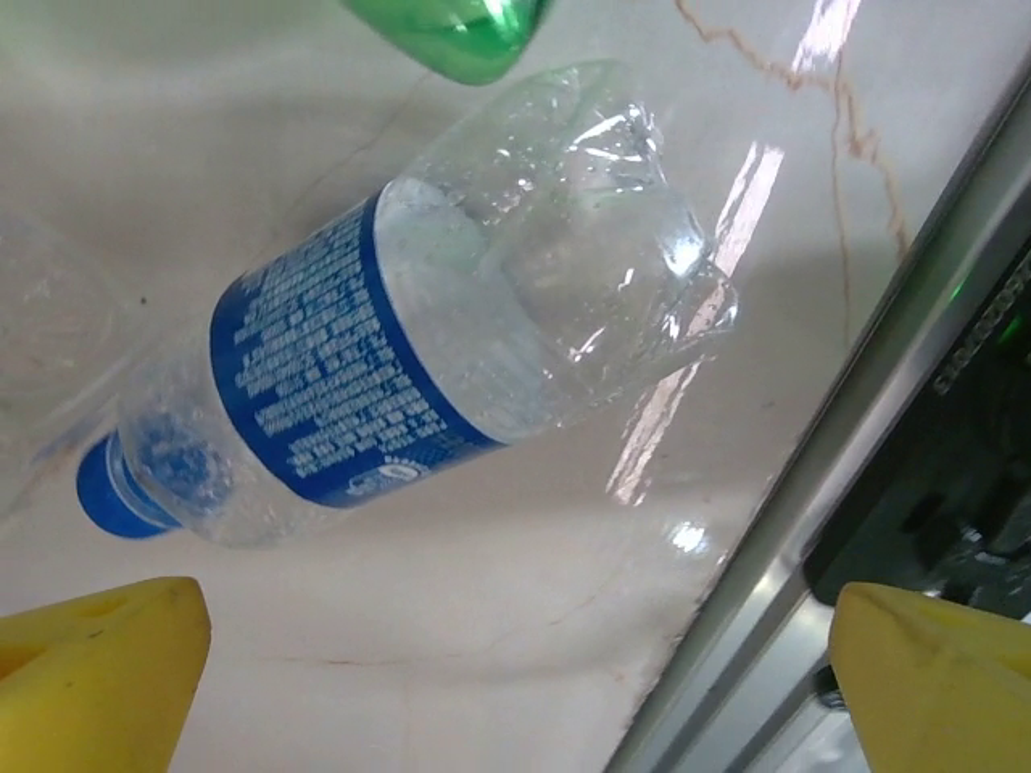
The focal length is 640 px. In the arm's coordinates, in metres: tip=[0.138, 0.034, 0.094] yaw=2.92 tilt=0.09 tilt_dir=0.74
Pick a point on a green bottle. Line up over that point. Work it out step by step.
Green bottle: at (471, 41)
Spot straight below the gripper: (537, 352)
Offset right in the image ≈ -0.009 m
Offset up in the image ≈ 0.074 m
Image right, in the arm's axes = (cos(yaw), sin(yaw)) = (cos(2.92), sin(2.92)) = (-0.976, 0.220)
Image up, in the arm's axes = (-sin(yaw), cos(yaw)) = (-0.220, -0.976)
Move = offset right * image right + offset up * image up = -0.009 * (-0.976, 0.220) + 0.074 * (-0.220, -0.976) = (-0.007, -0.074) m
New position = tip + move = (0.138, 0.034) + (-0.007, -0.074) = (0.131, -0.040) m
Length of the move = sqrt((-0.007)^2 + (-0.074)^2) = 0.074 m
Lined up to begin with (within 0.02 m)? 0.074 >= 0.02, so no
